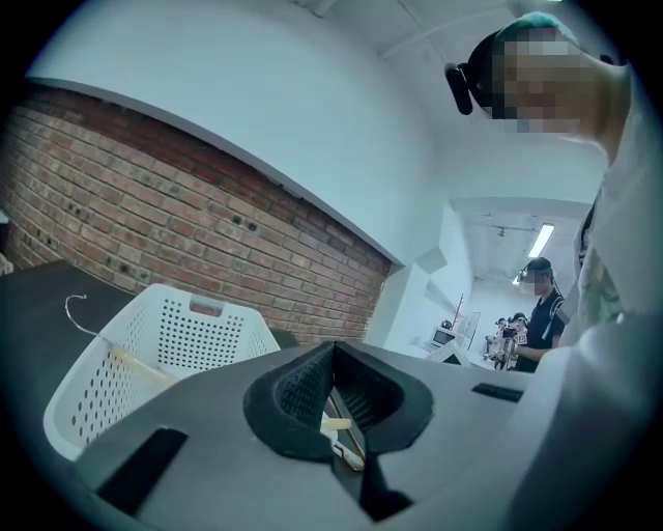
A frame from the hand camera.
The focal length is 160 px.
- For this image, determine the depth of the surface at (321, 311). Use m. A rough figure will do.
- 0.92 metres
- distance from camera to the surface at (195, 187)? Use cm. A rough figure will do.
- 46 centimetres
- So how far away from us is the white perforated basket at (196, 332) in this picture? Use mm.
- 278 millimetres
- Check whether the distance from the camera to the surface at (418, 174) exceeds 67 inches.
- no
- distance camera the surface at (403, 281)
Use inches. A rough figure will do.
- 46 inches
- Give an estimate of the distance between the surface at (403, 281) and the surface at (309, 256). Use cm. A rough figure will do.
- 78 centimetres
